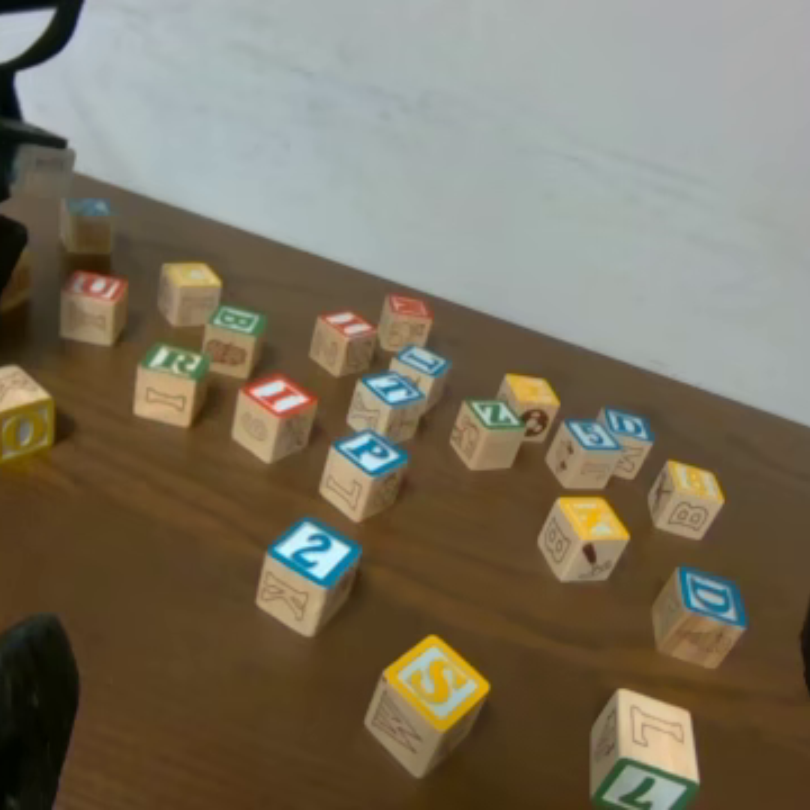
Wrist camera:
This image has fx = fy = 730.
If the cube at (1, 401) were pushed directly toward the centre of the photo, which way would it move in the image, right or left?
right
So that the arms' paths don't cross, which object should the right-hand arm in the image handle, the cube at (1, 401) or the block at (430, 689)?
the block
